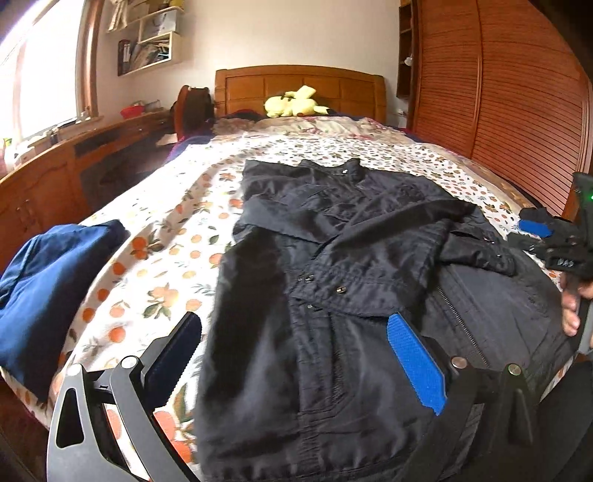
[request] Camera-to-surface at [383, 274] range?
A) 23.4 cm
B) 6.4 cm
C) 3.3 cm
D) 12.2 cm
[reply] A) 23.4 cm
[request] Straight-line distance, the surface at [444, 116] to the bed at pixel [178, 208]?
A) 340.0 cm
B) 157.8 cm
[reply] B) 157.8 cm
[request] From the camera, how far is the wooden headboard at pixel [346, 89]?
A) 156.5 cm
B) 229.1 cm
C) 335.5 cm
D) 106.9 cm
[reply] A) 156.5 cm
